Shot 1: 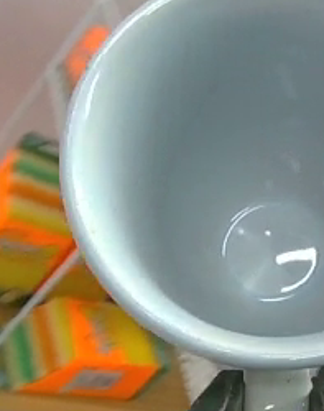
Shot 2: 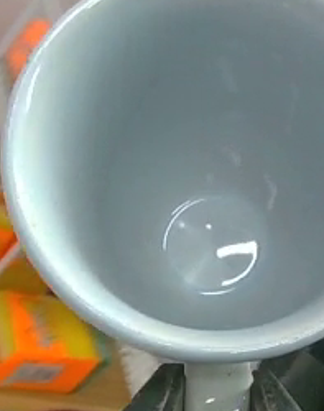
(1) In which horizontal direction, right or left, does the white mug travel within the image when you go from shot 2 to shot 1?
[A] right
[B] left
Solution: [A] right
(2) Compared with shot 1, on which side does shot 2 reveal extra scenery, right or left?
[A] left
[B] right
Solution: [B] right
